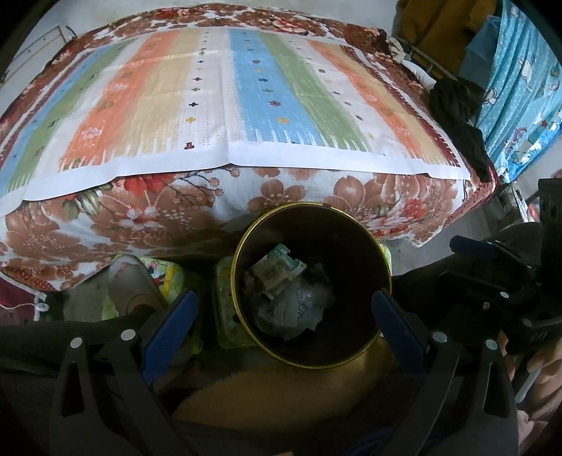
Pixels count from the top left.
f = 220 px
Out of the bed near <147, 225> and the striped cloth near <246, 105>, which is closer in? the bed
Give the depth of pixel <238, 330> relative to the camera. 469 mm
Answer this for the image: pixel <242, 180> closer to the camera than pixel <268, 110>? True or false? true
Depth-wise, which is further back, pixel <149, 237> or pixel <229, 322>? pixel <229, 322>
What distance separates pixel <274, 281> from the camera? 365 mm
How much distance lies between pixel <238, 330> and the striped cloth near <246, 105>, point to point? 476 mm
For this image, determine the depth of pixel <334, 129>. 346 mm
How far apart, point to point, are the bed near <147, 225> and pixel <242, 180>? 158 mm
